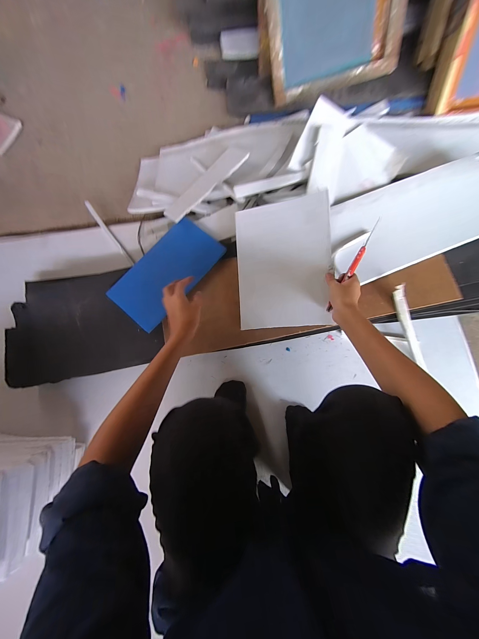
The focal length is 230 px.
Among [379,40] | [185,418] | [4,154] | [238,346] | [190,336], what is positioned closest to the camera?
[190,336]

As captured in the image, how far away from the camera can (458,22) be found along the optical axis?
0.618 meters

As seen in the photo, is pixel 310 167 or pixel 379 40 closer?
pixel 310 167

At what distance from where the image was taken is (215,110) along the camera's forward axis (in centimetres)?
81.8

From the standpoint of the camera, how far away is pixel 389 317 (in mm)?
558

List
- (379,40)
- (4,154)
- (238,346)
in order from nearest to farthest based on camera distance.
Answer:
(238,346) → (379,40) → (4,154)

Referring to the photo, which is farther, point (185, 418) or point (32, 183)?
point (32, 183)

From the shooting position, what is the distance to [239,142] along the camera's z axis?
2.224 ft

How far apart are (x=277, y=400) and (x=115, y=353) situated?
1.418 feet

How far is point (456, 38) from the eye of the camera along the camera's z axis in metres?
0.625

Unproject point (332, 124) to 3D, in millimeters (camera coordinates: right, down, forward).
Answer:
(223, -466, 555)

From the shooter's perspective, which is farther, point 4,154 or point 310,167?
point 4,154

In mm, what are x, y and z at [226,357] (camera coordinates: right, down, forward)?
(-34, 103, 626)

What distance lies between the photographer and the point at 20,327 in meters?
0.599

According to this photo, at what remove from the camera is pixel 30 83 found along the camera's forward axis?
88.9 cm

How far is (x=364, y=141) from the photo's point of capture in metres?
0.576

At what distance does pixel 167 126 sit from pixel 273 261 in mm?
694

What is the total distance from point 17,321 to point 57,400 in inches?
8.81

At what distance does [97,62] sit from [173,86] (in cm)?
33.8

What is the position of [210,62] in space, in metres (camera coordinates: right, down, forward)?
(-0.104, -0.916, 0.829)

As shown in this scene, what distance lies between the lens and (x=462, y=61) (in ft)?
2.091

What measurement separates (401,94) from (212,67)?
2.128ft

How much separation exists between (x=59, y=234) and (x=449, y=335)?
3.779 feet
